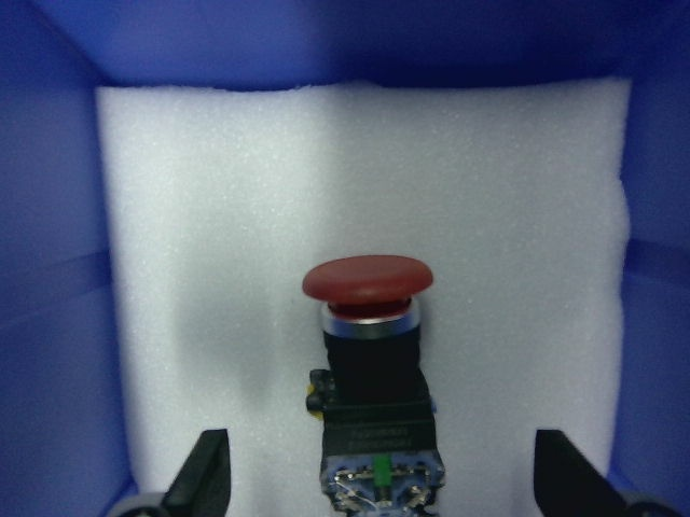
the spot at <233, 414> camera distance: 176 mm
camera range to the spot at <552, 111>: 160 mm
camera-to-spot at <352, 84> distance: 160 mm
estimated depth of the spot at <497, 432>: 176 mm
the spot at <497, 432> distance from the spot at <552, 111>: 110 mm
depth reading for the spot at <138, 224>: 166 mm
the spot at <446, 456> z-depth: 178 mm
